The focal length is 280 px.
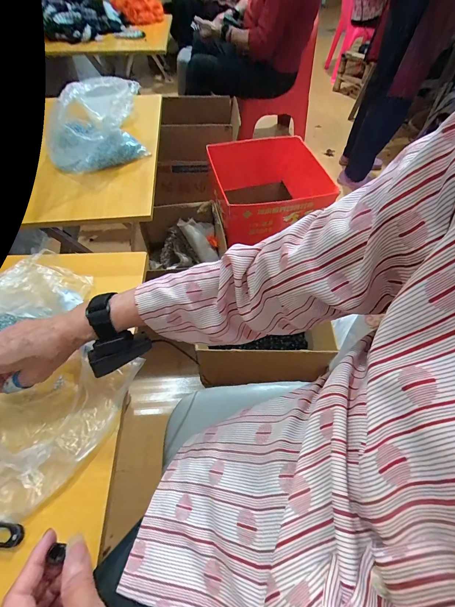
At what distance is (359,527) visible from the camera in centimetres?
18.4

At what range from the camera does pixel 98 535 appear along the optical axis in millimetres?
285

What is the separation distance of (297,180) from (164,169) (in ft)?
1.839

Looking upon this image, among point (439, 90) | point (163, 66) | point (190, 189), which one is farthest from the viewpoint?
point (163, 66)

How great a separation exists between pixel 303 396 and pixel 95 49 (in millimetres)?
1440

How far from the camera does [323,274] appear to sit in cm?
22.8

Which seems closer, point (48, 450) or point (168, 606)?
point (168, 606)

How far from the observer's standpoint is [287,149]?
0.984 meters

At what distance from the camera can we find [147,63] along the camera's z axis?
6.636 feet

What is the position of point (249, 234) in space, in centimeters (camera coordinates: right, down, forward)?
(6.9, -22.0, 88.8)

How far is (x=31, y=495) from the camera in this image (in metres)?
0.298

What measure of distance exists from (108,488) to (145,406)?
55.4cm

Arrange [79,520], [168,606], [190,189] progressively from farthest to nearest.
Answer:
[190,189] → [79,520] → [168,606]

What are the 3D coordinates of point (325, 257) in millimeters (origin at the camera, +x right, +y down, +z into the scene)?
(78, -37, 221)

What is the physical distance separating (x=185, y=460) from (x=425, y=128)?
2.112 metres

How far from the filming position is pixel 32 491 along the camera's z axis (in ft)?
0.983

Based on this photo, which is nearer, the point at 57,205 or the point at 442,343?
the point at 442,343

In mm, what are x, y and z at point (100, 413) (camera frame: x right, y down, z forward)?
(-159, 137, 348)

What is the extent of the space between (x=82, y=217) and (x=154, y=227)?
0.471 meters

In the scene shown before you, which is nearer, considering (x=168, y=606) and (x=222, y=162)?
(x=168, y=606)

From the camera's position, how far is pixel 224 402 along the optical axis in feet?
1.590

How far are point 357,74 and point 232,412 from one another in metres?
2.685

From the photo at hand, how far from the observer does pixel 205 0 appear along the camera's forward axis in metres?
1.566
